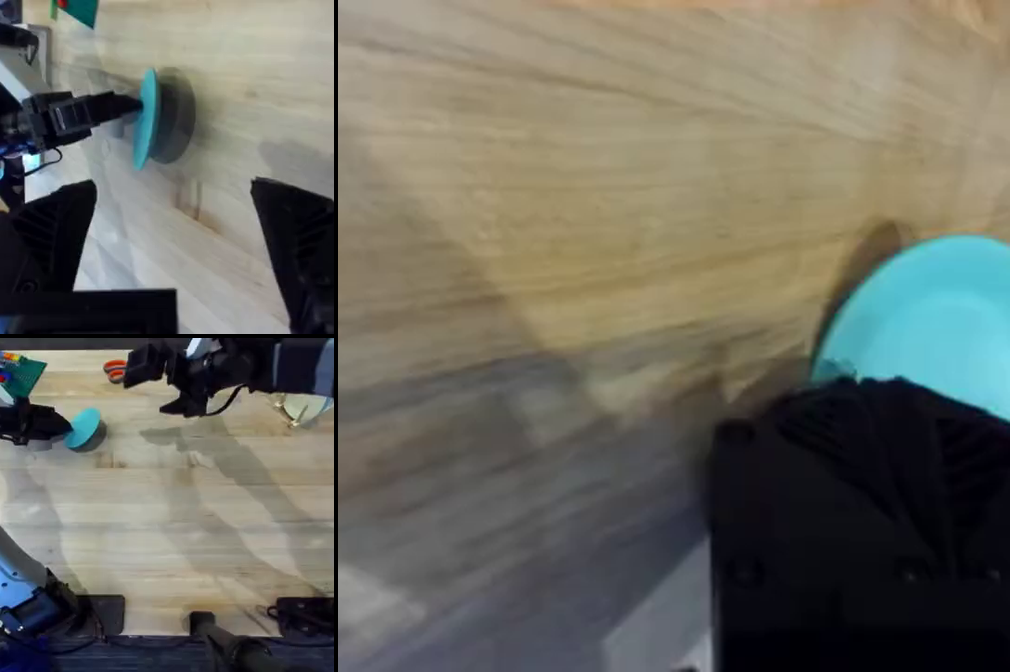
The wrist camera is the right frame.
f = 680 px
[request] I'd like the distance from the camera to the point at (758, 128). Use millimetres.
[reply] Depth: 157 millimetres.
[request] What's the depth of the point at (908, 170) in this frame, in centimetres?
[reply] Somewhere near 22.9 centimetres.
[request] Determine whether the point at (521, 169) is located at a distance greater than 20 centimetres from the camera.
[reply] No
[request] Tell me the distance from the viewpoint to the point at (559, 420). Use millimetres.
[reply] Somewhere near 125 millimetres.
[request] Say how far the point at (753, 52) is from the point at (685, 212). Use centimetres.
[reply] The distance is about 4.1 centimetres.
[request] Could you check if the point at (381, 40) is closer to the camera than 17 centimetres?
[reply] Yes
